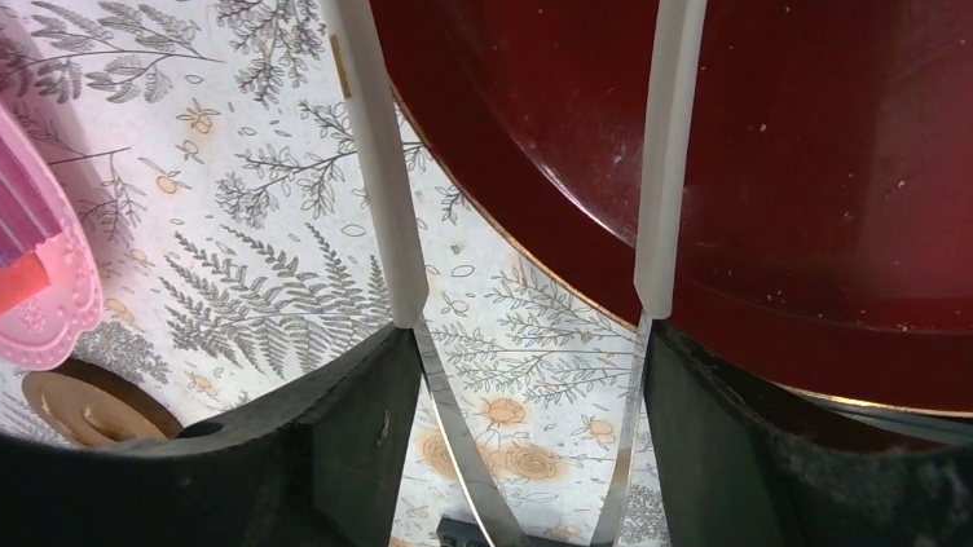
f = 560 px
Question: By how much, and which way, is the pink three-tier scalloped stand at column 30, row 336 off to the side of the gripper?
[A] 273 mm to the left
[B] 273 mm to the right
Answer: [A] 273 mm to the left

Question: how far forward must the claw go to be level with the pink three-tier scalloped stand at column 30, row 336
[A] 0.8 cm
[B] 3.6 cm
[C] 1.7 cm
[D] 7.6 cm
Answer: [D] 7.6 cm

